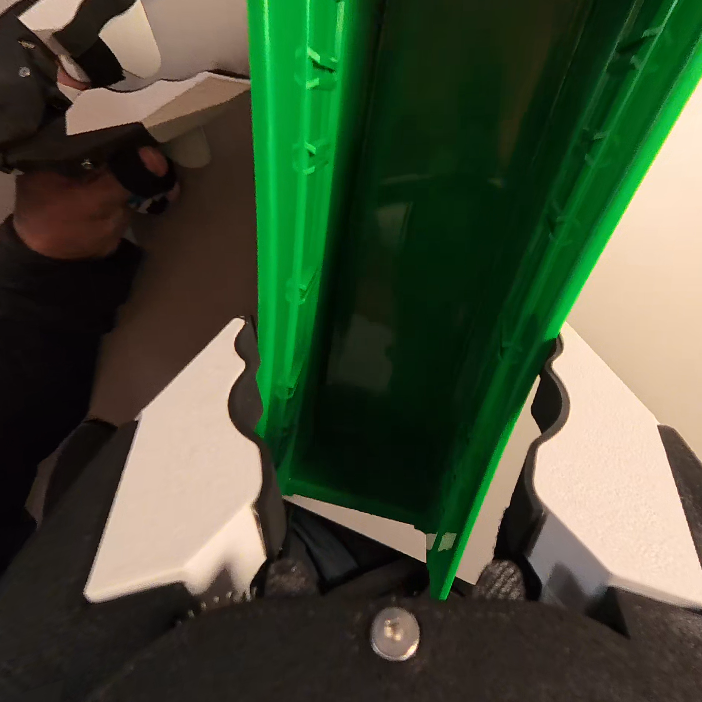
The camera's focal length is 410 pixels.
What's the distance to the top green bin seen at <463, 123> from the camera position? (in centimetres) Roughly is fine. 17 centimetres
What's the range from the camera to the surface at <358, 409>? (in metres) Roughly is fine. 0.24 metres
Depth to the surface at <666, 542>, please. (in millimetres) 61 millimetres
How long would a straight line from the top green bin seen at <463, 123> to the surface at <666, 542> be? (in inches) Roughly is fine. 7 inches
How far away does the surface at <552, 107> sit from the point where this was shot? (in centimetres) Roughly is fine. 16 centimetres
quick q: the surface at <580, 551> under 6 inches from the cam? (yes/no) yes
